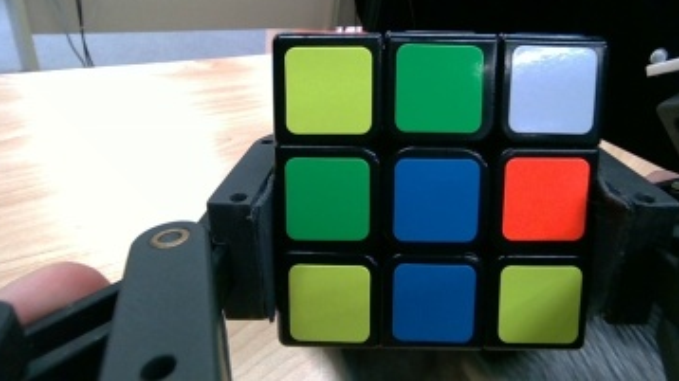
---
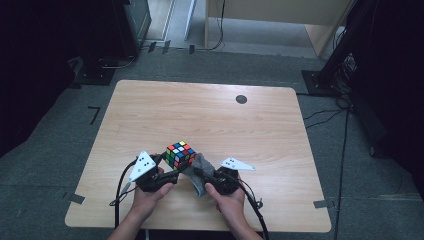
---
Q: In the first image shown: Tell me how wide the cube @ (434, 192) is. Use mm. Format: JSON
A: {"answer_mm": 65}
